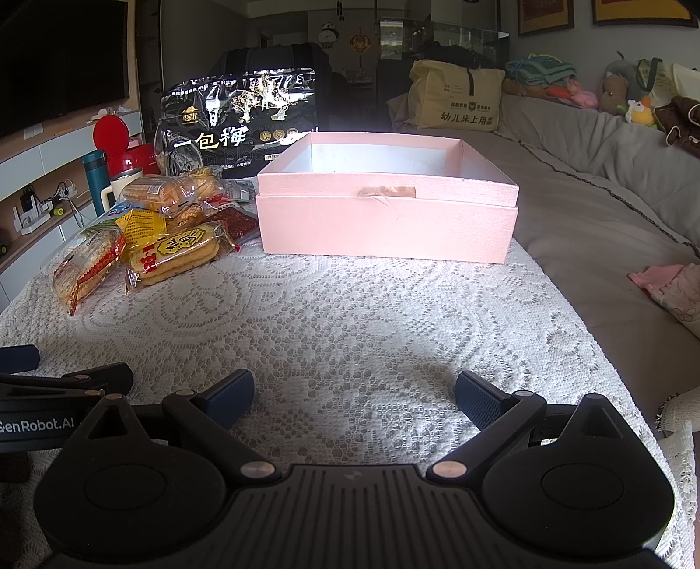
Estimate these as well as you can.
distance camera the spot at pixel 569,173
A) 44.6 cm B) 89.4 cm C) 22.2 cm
B
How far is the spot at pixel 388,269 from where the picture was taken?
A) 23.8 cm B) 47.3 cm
A
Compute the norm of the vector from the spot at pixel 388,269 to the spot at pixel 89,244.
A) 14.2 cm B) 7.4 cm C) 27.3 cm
C
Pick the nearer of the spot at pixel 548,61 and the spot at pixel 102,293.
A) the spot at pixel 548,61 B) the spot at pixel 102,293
B
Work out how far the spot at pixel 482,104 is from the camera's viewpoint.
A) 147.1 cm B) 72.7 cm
A
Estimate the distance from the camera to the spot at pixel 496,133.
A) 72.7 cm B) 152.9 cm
B
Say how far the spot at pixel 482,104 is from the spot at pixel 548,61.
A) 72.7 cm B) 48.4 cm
B
